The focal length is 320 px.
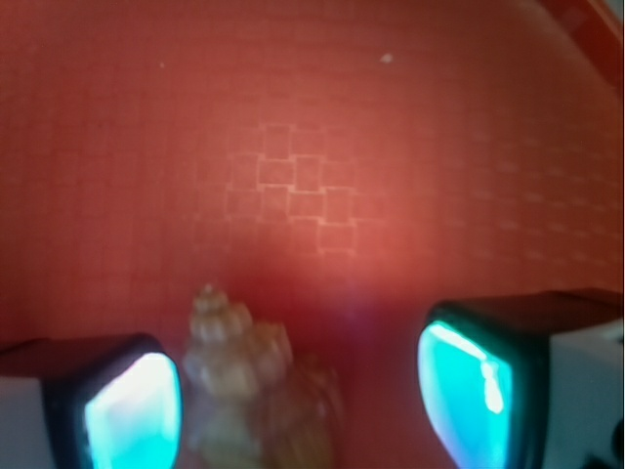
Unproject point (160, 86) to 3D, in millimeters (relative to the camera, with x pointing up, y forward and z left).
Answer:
(42, 85, 37)

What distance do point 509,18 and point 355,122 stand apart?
62mm

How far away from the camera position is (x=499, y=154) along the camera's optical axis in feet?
0.295

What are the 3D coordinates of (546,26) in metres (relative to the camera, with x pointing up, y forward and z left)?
(0.068, 0.092, -0.080)

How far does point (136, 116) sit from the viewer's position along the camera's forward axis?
85 millimetres

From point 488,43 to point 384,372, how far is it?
101 millimetres

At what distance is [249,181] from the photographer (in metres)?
0.086

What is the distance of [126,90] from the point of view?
85 mm

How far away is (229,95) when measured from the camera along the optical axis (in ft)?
0.283

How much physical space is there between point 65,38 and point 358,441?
141 mm

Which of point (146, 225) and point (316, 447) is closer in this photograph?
point (316, 447)

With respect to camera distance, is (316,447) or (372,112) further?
(372,112)

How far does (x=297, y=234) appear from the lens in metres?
0.087

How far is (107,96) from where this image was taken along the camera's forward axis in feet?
0.277

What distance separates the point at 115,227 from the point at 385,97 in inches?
3.21

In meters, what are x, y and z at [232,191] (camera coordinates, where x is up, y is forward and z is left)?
(0.013, 0.086, 0.017)

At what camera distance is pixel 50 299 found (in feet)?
0.272

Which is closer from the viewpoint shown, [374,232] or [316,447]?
[316,447]

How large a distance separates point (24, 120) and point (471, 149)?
127 millimetres

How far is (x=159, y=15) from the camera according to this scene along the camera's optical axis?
86mm
